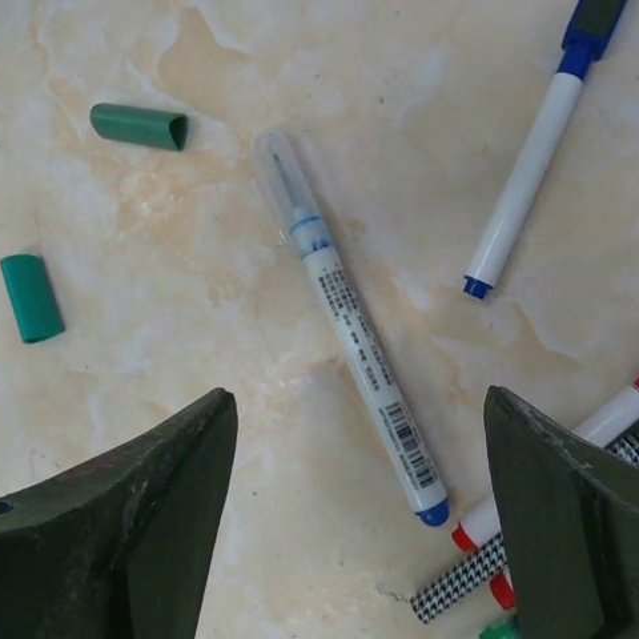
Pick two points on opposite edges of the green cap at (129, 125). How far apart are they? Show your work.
Real span ≈ 3.2 cm
Edge pixels: (91, 120), (187, 133)
Span in pixels = √((187 − 91)² + (133 − 120)²) = 97 px
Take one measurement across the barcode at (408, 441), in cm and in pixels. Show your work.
Real span ≈ 2.7 cm
Edge pixels: (390, 405), (430, 485)
Span in pixels = √((430 − 390)² + (485 − 405)²) = 89 px
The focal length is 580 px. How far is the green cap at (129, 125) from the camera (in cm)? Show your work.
Distance from the camera = focal length × real span ÷ span in pixels = 580 × 3.2 ÷ 97 = 19.1 cm
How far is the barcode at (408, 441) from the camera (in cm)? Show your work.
Distance from the camera = focal length × real span ÷ span in pixels = 580 × 2.7 ÷ 89 = 17.6 cm
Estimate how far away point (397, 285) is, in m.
0.187
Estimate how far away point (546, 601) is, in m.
0.098
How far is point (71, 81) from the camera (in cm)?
20.5
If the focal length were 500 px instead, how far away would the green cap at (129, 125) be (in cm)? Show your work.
Distance from the camera = focal length × real span ÷ span in pixels = 500 × 3.2 ÷ 97 = 16.5 cm
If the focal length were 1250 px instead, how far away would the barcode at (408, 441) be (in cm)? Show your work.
Distance from the camera = focal length × real span ÷ span in pixels = 1250 × 2.7 ÷ 89 = 37.9 cm
